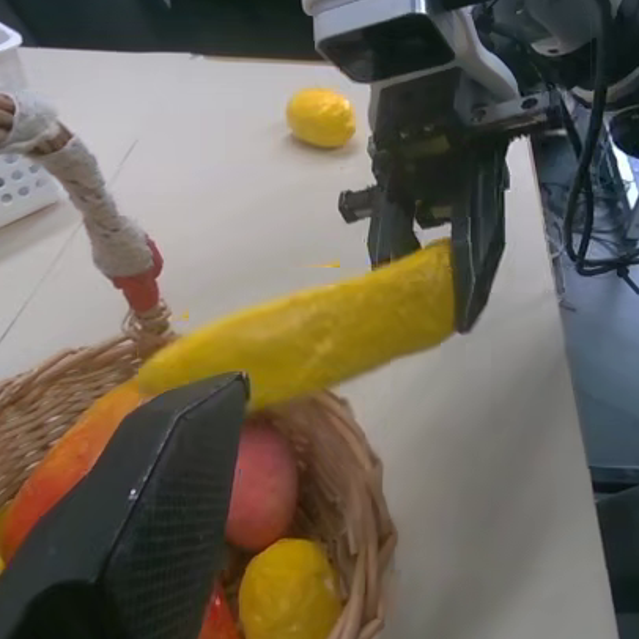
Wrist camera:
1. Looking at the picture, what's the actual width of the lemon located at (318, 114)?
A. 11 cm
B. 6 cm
B. 6 cm
